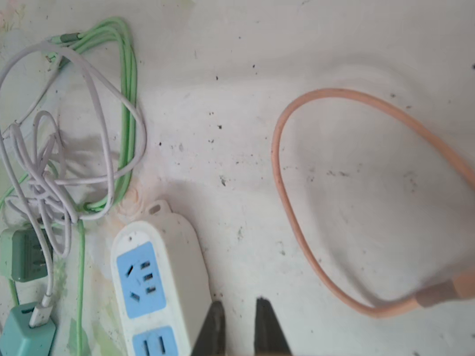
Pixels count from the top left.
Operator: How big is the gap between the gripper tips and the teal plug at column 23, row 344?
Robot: 9.8 in, roughly.
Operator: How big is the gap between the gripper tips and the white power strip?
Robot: 3.2 in, roughly.
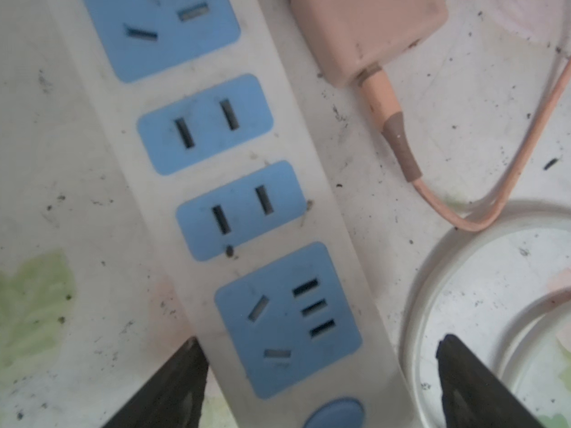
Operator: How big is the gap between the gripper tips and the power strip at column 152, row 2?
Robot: 4.2 in, roughly.
